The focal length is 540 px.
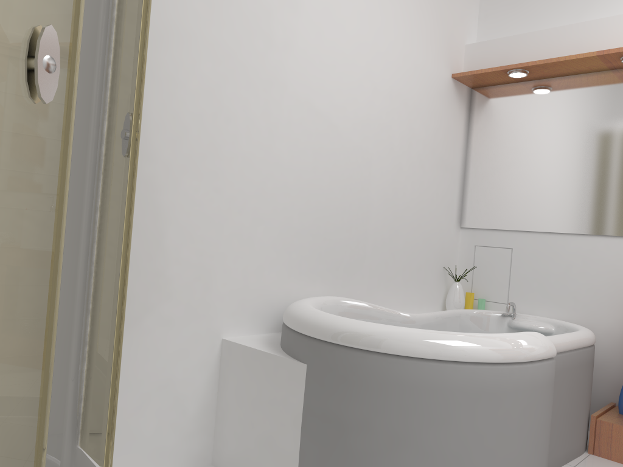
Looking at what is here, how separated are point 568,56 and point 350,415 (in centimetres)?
222

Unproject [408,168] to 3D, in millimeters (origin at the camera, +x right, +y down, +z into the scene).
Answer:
(531, -355, 2953)

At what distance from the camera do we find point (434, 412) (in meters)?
1.57

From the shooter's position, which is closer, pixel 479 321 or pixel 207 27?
pixel 207 27

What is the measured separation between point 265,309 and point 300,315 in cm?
41

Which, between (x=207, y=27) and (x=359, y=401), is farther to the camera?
(x=207, y=27)

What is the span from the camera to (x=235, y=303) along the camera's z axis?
6.94ft

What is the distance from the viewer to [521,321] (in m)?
2.96

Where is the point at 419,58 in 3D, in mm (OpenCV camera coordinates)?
(594, -963, 2970)

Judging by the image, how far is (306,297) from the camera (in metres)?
2.42

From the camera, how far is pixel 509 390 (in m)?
1.62

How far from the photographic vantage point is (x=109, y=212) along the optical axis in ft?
4.52

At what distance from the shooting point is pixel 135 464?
1.84 meters

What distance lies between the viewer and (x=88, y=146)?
1423 millimetres

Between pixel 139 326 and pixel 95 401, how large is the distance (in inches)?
18.6

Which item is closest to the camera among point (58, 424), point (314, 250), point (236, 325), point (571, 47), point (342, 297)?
point (58, 424)

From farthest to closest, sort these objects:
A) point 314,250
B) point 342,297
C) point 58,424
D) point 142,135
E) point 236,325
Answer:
point 342,297
point 314,250
point 236,325
point 142,135
point 58,424

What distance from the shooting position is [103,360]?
4.40 feet

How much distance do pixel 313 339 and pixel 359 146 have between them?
1.18 metres

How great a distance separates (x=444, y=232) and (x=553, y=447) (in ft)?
4.51

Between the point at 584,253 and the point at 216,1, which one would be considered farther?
the point at 584,253

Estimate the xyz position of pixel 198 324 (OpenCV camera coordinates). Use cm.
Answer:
(-42, 34, 200)

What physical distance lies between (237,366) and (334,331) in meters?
0.50
